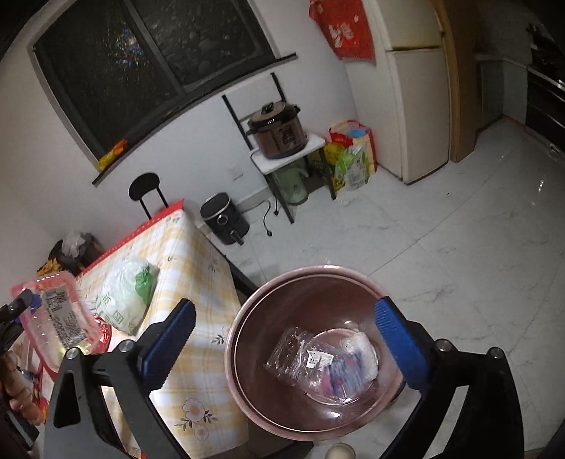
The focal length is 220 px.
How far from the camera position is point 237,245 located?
151.8 centimetres

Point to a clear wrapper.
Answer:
(303,357)

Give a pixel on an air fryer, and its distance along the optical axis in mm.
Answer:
(223,219), 1390 mm

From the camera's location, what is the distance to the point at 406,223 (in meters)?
1.121

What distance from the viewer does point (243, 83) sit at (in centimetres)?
114.9

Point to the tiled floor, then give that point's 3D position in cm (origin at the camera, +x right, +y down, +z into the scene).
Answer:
[447, 266], at (81.5, 17.7, 86.4)

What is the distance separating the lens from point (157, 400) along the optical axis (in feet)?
0.679

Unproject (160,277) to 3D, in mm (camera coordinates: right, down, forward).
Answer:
(-239, 92, 382)

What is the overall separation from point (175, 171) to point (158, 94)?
55.4 cm

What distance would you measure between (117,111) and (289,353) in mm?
1636

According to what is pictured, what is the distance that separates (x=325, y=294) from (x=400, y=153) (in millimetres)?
1171

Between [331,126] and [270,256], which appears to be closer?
[270,256]

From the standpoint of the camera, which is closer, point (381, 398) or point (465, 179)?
point (381, 398)

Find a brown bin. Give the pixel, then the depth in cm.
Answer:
(249, 393), 25.9 cm

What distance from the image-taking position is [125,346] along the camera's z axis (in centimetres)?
6.3

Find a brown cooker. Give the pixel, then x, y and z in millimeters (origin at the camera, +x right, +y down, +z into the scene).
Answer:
(277,132), at (-23, -480, 1036)

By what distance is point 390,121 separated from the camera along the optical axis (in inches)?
42.32

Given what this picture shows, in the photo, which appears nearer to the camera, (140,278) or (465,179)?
(140,278)

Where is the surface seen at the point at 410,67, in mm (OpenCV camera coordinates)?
(636, -813, 750)

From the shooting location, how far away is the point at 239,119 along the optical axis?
1291 millimetres

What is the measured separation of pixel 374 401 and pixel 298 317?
208 mm

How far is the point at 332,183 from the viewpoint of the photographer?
140.5 cm

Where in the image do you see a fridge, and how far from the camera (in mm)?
(419, 103), 899 mm
